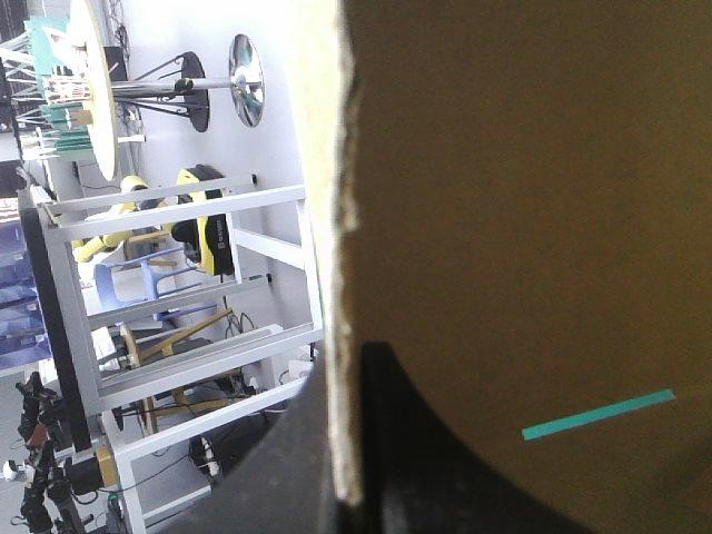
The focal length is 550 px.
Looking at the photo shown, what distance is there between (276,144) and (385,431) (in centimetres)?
271.1

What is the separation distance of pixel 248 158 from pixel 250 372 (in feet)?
4.354

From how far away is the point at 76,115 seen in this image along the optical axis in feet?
8.672

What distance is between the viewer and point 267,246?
9.221 ft

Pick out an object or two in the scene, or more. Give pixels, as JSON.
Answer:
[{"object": "teal slit", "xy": [601, 414]}]

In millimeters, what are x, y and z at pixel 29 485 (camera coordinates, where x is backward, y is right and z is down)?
(-1974, -1144, 876)

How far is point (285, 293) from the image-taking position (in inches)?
118.07

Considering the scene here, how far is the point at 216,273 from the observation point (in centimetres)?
362.4

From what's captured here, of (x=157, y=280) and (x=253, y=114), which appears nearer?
(x=253, y=114)

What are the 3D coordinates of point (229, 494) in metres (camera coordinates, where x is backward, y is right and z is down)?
(-0.066, -0.014, 0.030)

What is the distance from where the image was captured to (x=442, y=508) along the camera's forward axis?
0.062 metres

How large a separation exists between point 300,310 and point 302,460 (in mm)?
2783

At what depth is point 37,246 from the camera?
1632 millimetres

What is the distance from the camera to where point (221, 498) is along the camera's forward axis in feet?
0.214

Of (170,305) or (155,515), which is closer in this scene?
(155,515)

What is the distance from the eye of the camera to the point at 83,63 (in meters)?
2.503

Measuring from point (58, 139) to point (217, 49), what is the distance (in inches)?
48.84
